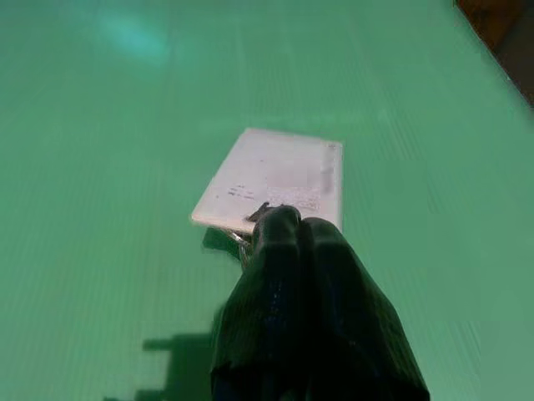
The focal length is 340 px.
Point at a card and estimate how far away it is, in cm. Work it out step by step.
Position in the image: (275, 175)
Edges: (210, 182), (342, 183)
Apparent size = √((342 − 210)² + (183 − 182)²) = 132 px
Physical size ≈ 5.6 cm
Distance = focal length × physical size / apparent size = 340 × 5.6 / 132 = 14.4 cm
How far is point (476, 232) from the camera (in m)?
0.16
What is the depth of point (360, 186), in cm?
17.2
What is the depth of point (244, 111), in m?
0.20
